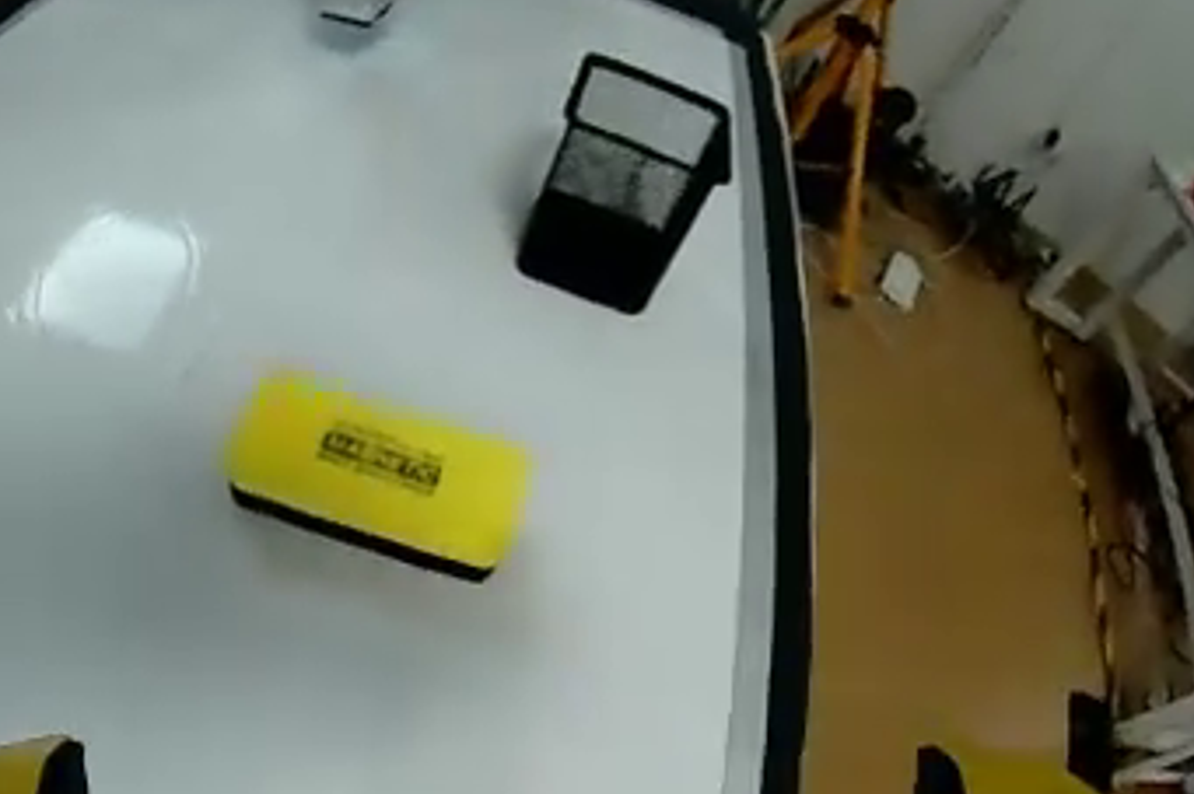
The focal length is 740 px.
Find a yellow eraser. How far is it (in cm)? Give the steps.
Pixel: (407, 487)
Edge pixels: (235, 430), (518, 520)
Span in pixels = sqrt((518 - 235)^2 + (520 - 430)^2) = 297 px
Actual span ≈ 11.1 cm
Depth = focal length * actual span / span in pixels = 740 * 11.1 / 297 = 27.7 cm
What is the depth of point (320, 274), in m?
0.344
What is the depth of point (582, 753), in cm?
25.5
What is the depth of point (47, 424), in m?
0.270
